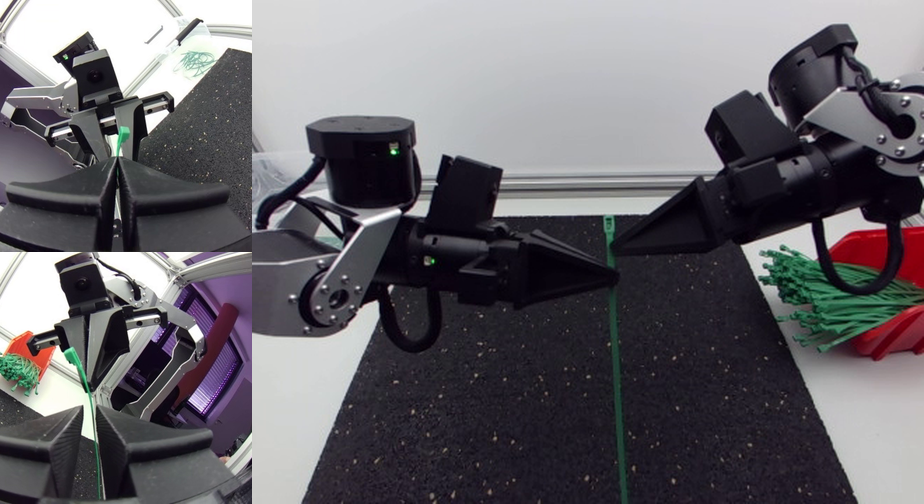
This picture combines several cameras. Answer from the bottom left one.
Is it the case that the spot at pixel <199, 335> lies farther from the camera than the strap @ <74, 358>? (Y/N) Y
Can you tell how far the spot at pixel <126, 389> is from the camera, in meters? approx. 1.511 m
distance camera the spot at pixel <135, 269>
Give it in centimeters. approx. 64.8 cm
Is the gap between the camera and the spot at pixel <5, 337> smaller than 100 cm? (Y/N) Y
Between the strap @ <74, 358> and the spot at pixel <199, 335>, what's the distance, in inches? approx. 15.1 in
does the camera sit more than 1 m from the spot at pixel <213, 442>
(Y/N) Y
